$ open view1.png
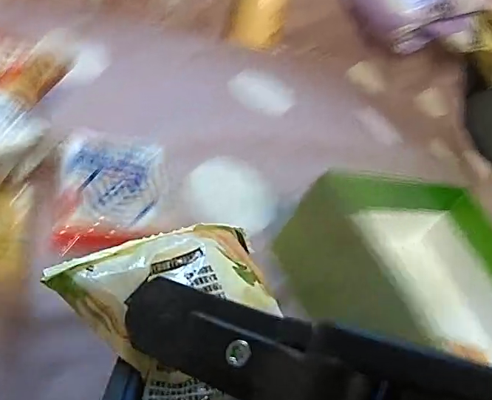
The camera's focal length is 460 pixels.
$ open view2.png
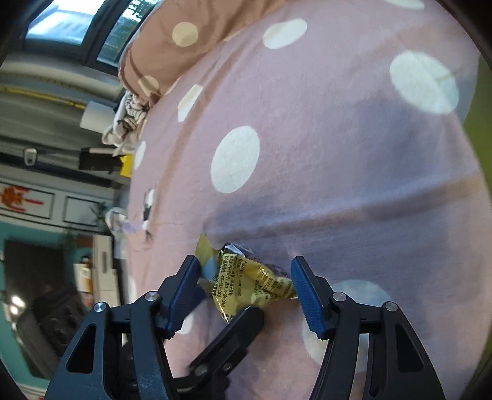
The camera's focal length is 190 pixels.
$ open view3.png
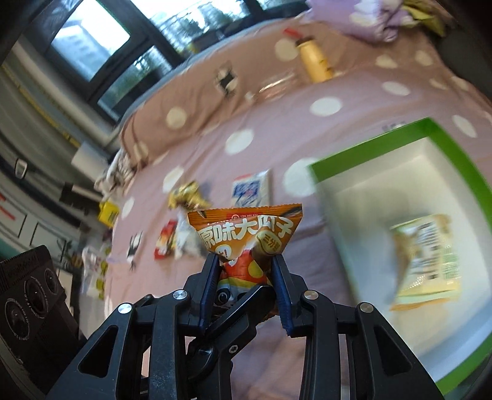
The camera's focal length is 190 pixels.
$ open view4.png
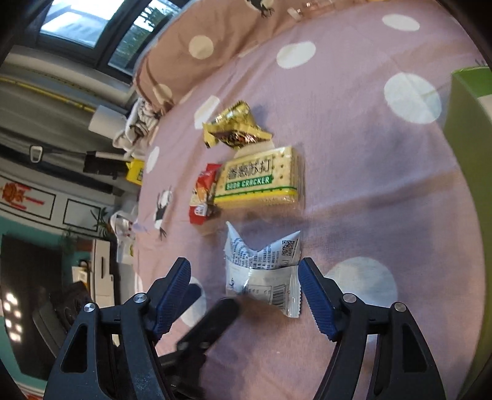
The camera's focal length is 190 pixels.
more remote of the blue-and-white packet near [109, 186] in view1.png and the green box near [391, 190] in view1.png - The green box
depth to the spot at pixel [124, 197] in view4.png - 1.904 m
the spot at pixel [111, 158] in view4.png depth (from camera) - 0.996 m
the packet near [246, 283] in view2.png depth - 0.111 m
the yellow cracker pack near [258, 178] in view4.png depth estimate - 0.179 m
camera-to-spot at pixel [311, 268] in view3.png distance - 0.201 m
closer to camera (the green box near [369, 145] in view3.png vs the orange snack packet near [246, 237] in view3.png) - The orange snack packet
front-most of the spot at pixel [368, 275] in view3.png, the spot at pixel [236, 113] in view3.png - The spot at pixel [368, 275] in view3.png
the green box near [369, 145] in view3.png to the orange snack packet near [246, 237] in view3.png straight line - 0.172 m
